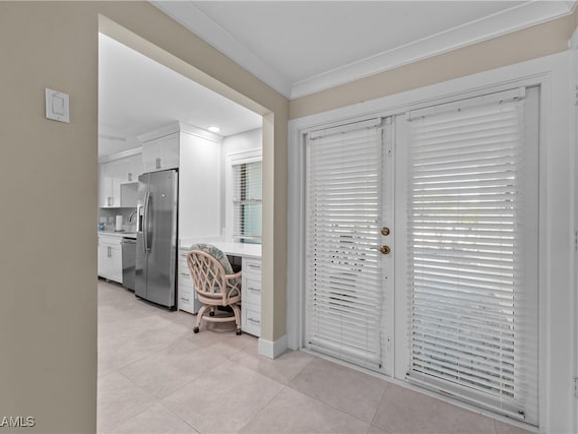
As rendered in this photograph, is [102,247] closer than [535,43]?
No

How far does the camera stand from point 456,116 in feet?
6.05

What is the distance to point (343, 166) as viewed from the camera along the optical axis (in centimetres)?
232

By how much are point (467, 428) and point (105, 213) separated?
6.86 metres

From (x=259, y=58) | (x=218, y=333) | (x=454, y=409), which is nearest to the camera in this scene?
(x=454, y=409)

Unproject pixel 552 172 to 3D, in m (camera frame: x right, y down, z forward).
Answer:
(1.48, -0.25, 1.55)

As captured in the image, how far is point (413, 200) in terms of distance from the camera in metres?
1.99

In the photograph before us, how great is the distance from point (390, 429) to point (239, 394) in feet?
3.23

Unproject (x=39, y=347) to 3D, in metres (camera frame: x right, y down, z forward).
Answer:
(-0.96, 0.50, 1.07)

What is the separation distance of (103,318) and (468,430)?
3724mm

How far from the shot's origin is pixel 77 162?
117 centimetres

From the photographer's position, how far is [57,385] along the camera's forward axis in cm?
111

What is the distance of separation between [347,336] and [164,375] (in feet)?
4.88

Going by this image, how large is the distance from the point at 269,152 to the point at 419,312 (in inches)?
68.4

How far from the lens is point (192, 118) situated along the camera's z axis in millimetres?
3425

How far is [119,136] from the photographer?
4217 millimetres

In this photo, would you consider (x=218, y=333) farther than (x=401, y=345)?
Yes

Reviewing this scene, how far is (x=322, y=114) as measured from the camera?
240cm

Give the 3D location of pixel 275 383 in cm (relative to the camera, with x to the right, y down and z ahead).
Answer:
(-10, 123, 205)

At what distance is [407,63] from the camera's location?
201 cm

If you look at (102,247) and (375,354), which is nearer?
(375,354)

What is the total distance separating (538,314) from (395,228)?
94 cm

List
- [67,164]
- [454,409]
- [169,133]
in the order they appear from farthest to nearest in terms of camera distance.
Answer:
[169,133], [454,409], [67,164]
